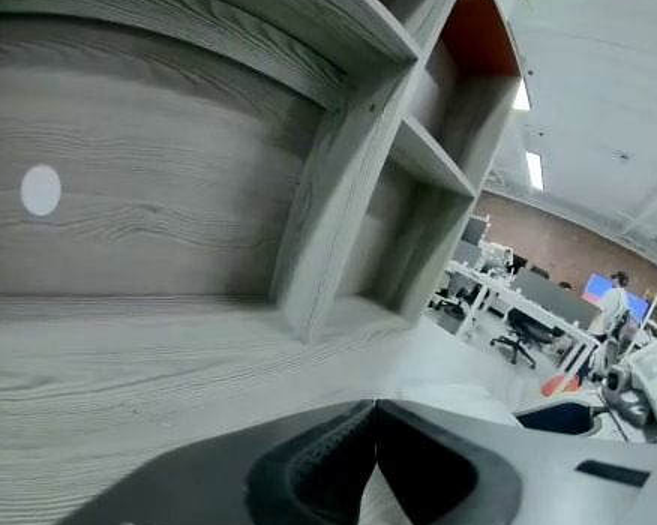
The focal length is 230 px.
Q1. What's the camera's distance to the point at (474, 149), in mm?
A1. 351mm

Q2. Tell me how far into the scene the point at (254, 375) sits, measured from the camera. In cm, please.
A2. 19.5cm

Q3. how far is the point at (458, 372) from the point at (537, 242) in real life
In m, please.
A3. 4.954m

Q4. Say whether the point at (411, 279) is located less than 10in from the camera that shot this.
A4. no

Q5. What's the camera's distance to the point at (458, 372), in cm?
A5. 29.8cm

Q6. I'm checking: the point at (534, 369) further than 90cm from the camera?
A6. yes

